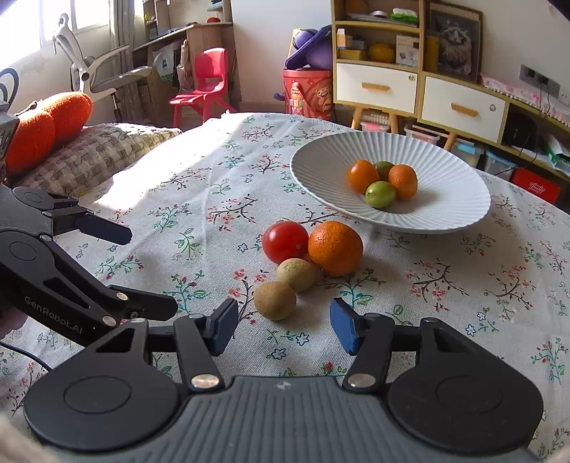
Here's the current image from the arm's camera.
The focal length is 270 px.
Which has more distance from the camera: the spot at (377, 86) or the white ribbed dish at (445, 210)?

The spot at (377, 86) lies farther out.

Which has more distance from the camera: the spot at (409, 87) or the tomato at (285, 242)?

The spot at (409, 87) lies farther out.

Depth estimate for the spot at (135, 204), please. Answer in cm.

The depth is 29.0 cm.

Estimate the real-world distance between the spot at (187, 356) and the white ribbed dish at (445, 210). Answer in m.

Around 0.243 m.

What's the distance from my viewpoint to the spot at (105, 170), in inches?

It's 14.4 in away.

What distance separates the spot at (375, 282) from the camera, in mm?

The spot at (375, 282) sits about 188 mm away.

